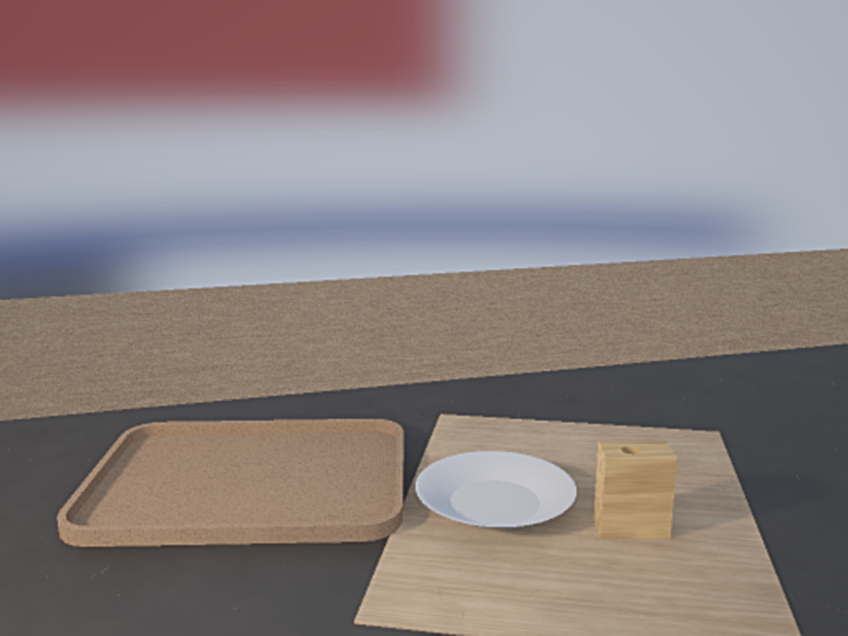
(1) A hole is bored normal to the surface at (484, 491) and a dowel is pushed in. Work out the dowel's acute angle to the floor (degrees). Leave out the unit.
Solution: 90
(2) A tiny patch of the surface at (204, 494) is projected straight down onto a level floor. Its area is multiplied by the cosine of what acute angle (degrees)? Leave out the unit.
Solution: 0
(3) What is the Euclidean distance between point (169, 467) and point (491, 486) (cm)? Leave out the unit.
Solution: 34
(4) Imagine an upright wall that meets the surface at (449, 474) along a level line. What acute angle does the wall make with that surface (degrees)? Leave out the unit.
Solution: 61
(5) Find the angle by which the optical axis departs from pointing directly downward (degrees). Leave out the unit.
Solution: 74
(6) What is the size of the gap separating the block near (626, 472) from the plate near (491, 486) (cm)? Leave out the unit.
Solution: 2
